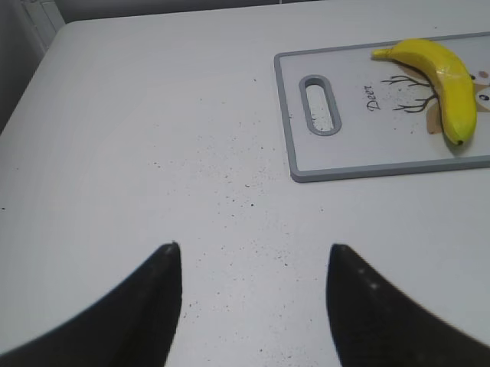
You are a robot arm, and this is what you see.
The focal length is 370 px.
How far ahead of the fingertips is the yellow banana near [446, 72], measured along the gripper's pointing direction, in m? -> Estimated 0.356 metres.
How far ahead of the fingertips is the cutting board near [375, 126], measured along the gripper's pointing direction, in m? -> Estimated 0.331 metres.
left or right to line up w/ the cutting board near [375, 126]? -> It's right for the cutting board near [375, 126].
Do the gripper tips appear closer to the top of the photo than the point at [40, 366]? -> Yes.
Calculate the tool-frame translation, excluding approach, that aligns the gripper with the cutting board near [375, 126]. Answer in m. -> To center the cutting board near [375, 126] on the tool axis, the gripper moves 0.145 metres to the right and 0.032 metres down.
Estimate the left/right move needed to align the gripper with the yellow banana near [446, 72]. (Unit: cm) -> 22.8 centimetres to the right to line up with the yellow banana near [446, 72].
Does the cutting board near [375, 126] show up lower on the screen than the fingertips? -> No.
